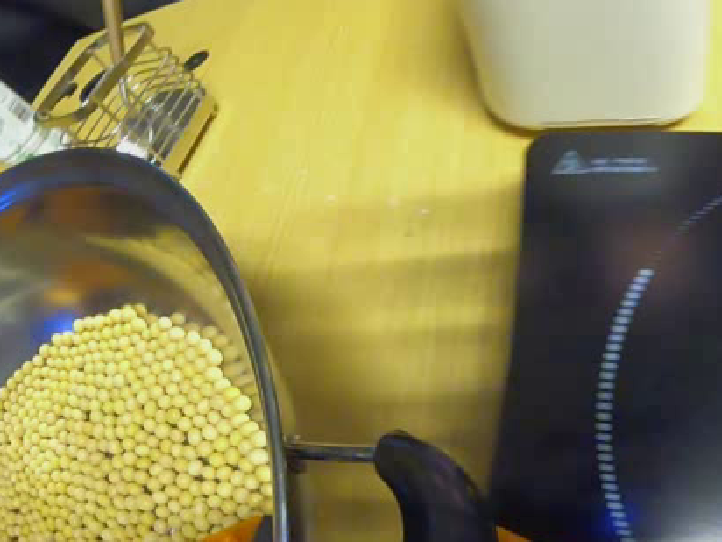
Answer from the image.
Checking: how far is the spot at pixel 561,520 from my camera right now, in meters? 0.164 meters
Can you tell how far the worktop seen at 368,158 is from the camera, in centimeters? 35.4 centimeters
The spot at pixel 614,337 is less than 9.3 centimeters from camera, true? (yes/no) no
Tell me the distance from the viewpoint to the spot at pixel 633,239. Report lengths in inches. 8.1 inches
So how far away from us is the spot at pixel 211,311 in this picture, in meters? 0.200 meters
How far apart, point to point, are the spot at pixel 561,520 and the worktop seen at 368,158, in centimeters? 26.7 centimeters
